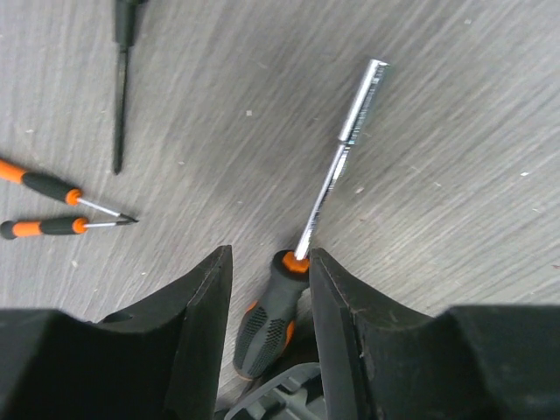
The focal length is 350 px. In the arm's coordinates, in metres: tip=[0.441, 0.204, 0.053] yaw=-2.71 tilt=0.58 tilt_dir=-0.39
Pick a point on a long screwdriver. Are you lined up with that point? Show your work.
Long screwdriver: at (267, 325)
Spot straight below the gripper: (300, 218)
Gap right in the image ≈ -0.010 m
Gap up in the image ≈ -0.059 m
Image right, in the arm's axes = (cos(yaw), sin(yaw)) = (cos(-2.71), sin(-2.71)) = (-0.908, -0.418)
Image up, in the arm's axes = (-sin(yaw), cos(yaw)) = (0.418, -0.908)
Move = gap right * image right + gap up * image up = -0.010 * (-0.908, -0.418) + (-0.059) * (0.418, -0.908) = (-0.016, 0.058) m
Goal = tip + move = (0.441, 0.204) + (-0.016, 0.058) = (0.425, 0.262) m
Distance to move = sqrt((-0.016)^2 + 0.058^2) = 0.060 m
Lined up (within 0.02 m)? 0.060 >= 0.02, so no
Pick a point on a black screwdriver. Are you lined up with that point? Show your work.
Black screwdriver: at (127, 24)
Spot straight below the gripper: (300, 218)
Gap right in the image ≈ -0.081 m
Gap up in the image ≈ 0.091 m
Image right, in the arm's axes = (cos(yaw), sin(yaw)) = (cos(-2.71), sin(-2.71)) = (-0.908, -0.418)
Image up, in the arm's axes = (-sin(yaw), cos(yaw)) = (0.418, -0.908)
Move = gap right * image right + gap up * image up = -0.081 * (-0.908, -0.418) + 0.091 * (0.418, -0.908) = (0.112, -0.049) m
Goal = tip + move = (0.441, 0.204) + (0.112, -0.049) = (0.553, 0.155) m
Distance to move = sqrt(0.112^2 + (-0.049)^2) = 0.122 m
Lined up (within 0.02 m)? 0.122 >= 0.02, so no
